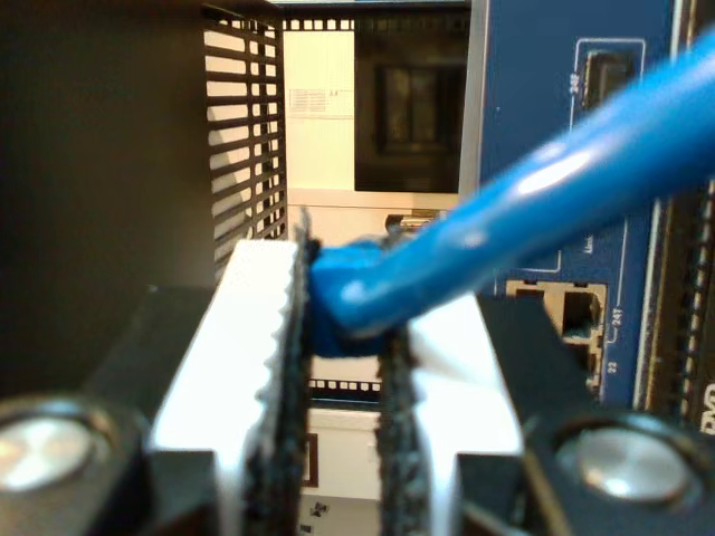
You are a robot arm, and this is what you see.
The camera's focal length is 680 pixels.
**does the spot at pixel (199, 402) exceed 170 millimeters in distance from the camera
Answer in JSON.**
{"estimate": false}

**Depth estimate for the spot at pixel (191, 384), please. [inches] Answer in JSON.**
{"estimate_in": 3.0}

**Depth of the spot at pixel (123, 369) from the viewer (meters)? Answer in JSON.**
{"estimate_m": 0.080}

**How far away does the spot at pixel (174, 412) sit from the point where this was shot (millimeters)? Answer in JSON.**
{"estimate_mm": 73}

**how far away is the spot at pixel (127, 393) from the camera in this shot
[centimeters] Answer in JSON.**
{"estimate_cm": 7.5}

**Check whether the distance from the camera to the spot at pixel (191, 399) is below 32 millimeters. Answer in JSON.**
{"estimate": false}

